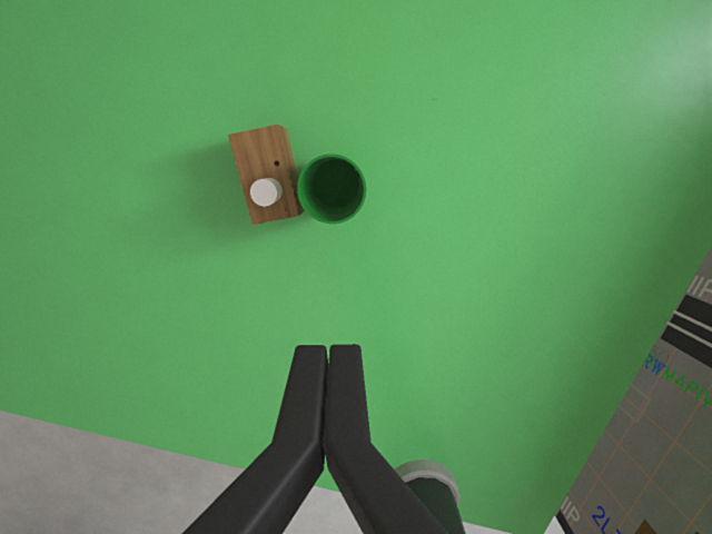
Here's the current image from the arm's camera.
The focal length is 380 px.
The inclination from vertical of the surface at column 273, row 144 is 90°.
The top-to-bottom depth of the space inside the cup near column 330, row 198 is 7.6 cm.
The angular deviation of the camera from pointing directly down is 16°.
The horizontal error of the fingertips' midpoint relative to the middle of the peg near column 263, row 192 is 7.1 cm.
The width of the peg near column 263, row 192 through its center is 2.1 cm.
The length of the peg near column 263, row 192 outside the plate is 2.3 cm.
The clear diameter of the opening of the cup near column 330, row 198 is 5.0 cm.
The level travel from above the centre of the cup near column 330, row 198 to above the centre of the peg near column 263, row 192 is 5.6 cm.
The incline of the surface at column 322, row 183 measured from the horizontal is 0°.
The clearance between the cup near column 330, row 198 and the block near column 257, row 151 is 0.9 cm.
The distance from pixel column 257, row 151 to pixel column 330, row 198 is 8.4 cm.
